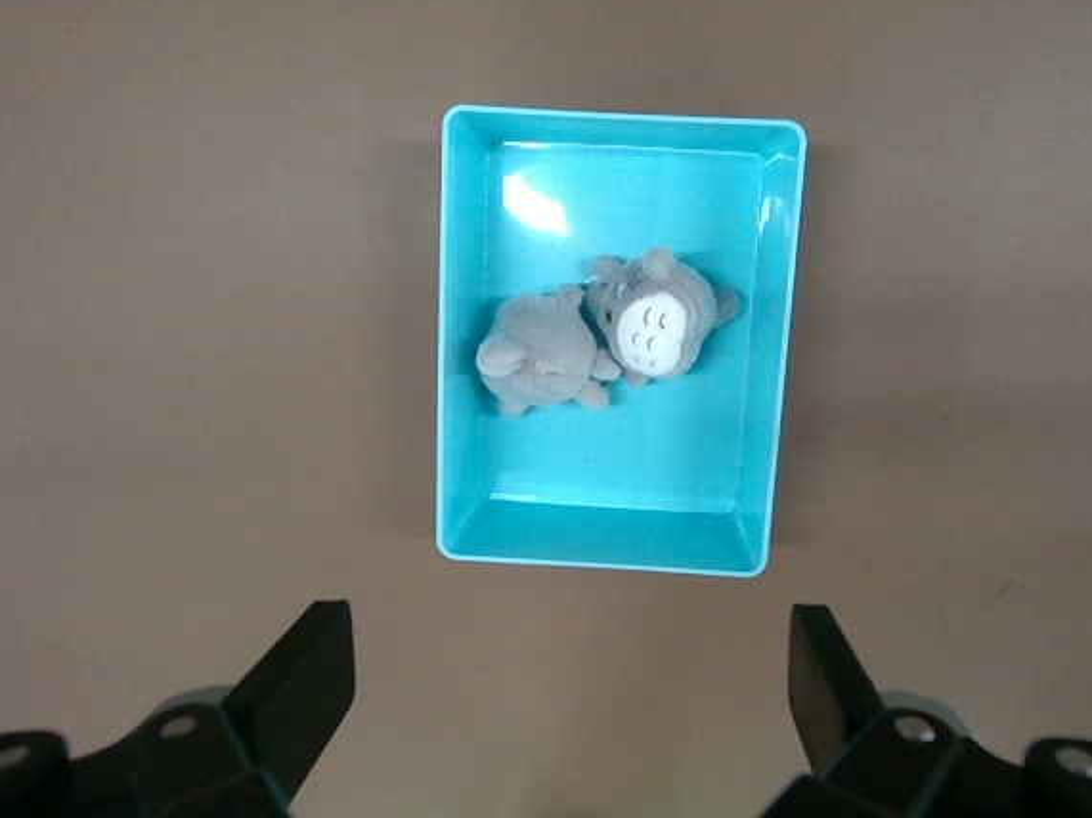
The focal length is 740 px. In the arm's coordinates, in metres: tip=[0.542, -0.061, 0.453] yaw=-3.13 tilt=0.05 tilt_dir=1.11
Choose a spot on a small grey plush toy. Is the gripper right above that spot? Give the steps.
Small grey plush toy: pixel (542, 358)
Spot straight below the gripper: (618, 373)
Offset right in the image: about -0.055 m
Offset up in the image: about 0.018 m
Image right, in the arm's axes = (cos(yaw), sin(yaw)) = (cos(-3.13), sin(-3.13)) = (-1.000, -0.012)
Image up, in the arm's axes = (-sin(yaw), cos(yaw)) = (0.012, -1.000)
Move = offset right * image right + offset up * image up = -0.055 * (-1.000, -0.012) + 0.018 * (0.012, -1.000) = (0.055, -0.017) m
New position = tip + move = (0.542, -0.061) + (0.055, -0.017) = (0.597, -0.078) m
Length of the move = sqrt(0.055^2 + (-0.017)^2) = 0.058 m
Lined up (within 0.02 m)? 0.058 >= 0.02, so no
